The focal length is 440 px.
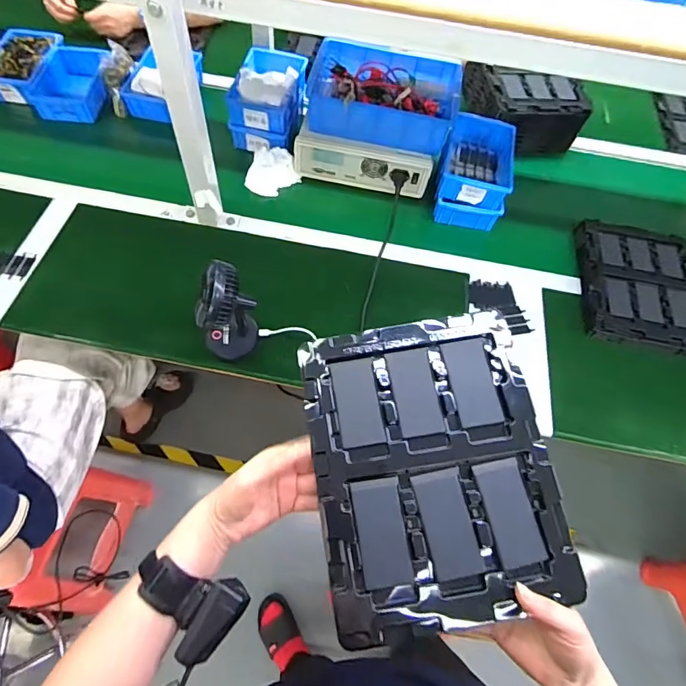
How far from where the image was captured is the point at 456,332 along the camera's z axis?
0.473 metres

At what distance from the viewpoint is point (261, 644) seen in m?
1.212

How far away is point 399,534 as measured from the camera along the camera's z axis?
0.409 meters

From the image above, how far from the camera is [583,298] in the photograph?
927 mm

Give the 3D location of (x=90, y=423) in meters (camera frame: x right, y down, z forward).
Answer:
(-0.535, 0.169, 0.926)

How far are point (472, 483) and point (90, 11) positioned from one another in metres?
1.468

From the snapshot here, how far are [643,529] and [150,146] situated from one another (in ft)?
6.183

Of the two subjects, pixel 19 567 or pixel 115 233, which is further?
pixel 115 233

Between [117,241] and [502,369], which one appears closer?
[502,369]

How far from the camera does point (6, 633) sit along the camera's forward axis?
1.013 meters

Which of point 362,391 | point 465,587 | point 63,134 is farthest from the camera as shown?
point 63,134

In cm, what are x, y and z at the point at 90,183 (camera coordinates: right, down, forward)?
(-120.7, -76.5, 204.2)

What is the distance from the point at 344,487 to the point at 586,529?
1.597 m

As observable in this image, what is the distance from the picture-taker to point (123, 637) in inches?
14.46

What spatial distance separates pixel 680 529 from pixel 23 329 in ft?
5.869

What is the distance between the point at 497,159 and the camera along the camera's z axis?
987 millimetres

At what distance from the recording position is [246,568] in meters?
1.276

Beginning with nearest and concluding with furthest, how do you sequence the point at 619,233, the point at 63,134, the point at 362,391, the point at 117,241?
the point at 362,391, the point at 117,241, the point at 619,233, the point at 63,134

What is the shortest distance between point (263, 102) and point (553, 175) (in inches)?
32.30

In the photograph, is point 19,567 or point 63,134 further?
point 63,134

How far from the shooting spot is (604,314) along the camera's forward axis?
0.896 m

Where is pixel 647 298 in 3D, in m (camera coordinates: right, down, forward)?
(0.624, -0.094, 0.932)

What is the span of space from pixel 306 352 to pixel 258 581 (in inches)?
41.58
